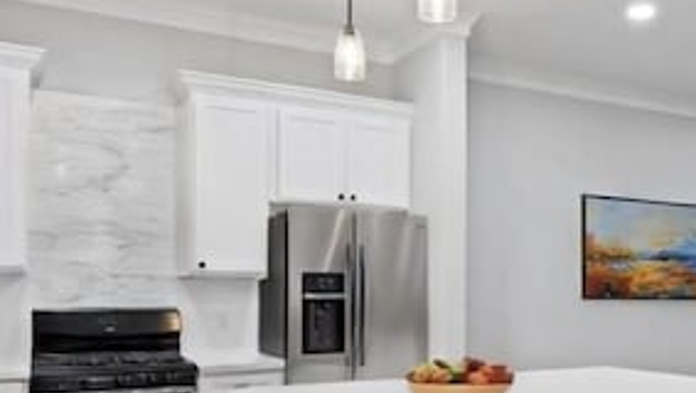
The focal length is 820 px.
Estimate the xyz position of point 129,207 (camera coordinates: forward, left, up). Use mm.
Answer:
(4724, 1176, -72)

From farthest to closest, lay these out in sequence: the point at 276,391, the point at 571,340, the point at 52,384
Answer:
the point at 571,340 > the point at 52,384 > the point at 276,391

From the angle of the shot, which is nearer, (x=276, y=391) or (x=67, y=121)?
(x=276, y=391)

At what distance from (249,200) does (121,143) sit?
2.55 feet

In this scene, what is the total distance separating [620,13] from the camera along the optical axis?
4.64m

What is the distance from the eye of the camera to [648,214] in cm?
626

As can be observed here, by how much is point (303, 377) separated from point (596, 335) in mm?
2579

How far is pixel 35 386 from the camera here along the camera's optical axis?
13.0 ft

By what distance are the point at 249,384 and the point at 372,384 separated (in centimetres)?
138

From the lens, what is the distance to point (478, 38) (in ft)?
17.1

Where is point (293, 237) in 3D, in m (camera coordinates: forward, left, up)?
(4.58, 0.28, -0.23)

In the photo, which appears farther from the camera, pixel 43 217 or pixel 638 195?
pixel 638 195

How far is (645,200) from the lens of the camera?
6.27m

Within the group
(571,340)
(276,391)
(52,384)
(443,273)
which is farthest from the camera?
(571,340)

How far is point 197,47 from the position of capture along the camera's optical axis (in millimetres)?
4953

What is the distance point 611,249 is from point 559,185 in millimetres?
678

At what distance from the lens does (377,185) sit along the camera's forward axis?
4.88m

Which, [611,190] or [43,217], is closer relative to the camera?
[43,217]

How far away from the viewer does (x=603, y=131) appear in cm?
618

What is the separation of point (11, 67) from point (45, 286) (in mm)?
1117

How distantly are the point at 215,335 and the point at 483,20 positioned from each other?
95.1 inches

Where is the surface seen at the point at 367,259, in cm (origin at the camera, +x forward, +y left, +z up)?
(463, -12, -36)

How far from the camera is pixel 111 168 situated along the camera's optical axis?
4718 millimetres
